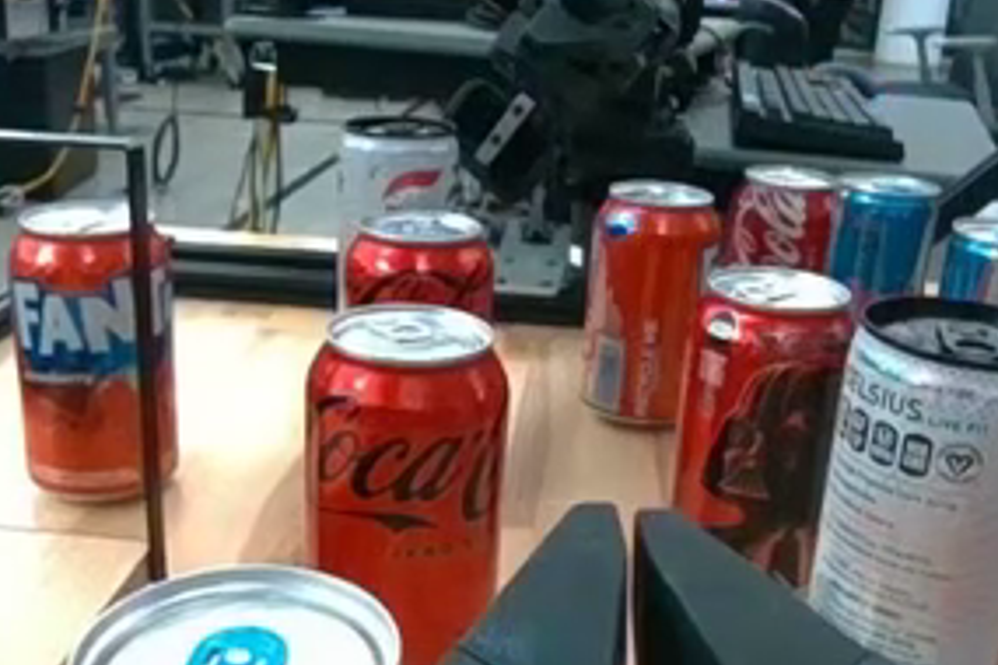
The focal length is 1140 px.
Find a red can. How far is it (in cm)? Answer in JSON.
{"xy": [411, 379], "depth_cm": 33.8}
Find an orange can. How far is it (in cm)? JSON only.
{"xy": [649, 225], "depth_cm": 57.4}
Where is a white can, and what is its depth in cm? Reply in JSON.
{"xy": [954, 414], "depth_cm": 27.0}
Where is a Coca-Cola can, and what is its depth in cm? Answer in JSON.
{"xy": [775, 309], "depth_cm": 41.2}
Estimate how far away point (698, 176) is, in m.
1.05
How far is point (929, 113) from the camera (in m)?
1.39
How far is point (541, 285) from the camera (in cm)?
77.7
